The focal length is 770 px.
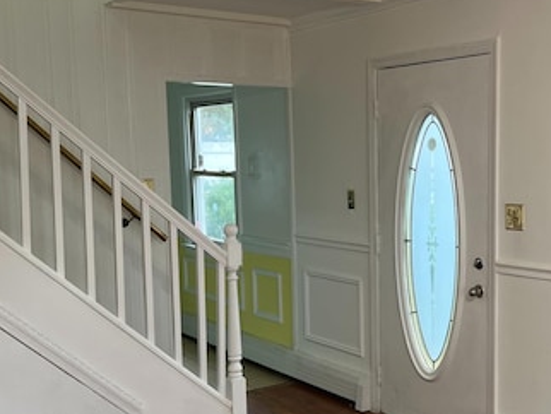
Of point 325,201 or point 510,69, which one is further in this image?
point 325,201

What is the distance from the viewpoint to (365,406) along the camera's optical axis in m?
4.46

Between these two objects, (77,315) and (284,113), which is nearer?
(77,315)

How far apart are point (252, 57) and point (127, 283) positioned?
1584 mm

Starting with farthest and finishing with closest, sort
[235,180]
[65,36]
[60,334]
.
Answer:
[235,180] → [65,36] → [60,334]

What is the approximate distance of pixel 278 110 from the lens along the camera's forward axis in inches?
203

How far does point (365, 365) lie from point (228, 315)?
94 centimetres

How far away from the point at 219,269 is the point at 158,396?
666 mm

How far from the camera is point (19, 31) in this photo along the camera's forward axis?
422cm

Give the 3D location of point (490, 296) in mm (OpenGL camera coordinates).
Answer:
(1032, -431, -3619)

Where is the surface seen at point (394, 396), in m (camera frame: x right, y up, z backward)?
(0.67, -1.07, -4.29)

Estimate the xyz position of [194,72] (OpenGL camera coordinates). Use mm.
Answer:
(-469, 789, -4713)

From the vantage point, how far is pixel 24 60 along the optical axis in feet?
13.9

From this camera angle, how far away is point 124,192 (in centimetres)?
418

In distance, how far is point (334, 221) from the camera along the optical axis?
186 inches

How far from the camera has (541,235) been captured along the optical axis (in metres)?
3.35

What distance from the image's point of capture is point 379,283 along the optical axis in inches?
172

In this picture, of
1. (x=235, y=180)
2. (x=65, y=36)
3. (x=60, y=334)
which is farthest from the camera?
(x=235, y=180)

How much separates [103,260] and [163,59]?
1219mm

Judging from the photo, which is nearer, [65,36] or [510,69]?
[510,69]

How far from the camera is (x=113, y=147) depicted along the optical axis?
4.50 m

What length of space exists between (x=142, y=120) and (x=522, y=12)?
87.9 inches

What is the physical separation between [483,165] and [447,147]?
0.90ft
